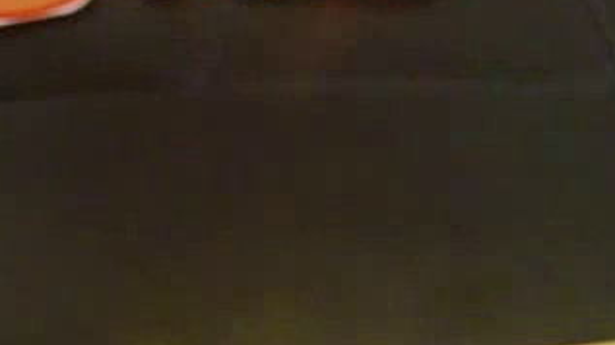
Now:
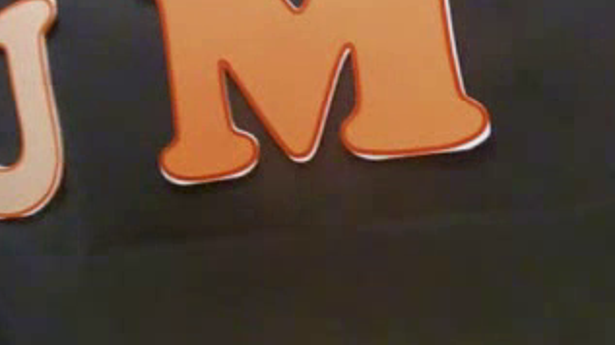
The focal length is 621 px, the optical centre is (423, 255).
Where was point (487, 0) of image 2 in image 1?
out of view
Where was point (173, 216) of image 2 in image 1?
out of view
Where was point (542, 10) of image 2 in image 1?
out of view
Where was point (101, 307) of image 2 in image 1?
out of view
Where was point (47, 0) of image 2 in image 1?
out of view
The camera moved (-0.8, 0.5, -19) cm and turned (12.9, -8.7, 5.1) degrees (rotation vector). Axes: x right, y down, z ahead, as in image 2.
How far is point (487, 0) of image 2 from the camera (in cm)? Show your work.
In image 1: out of view, so can't triangulate
Depth ≈ 56.0 cm
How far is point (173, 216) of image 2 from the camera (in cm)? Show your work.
In image 1: out of view, so can't triangulate
Depth ≈ 64.4 cm
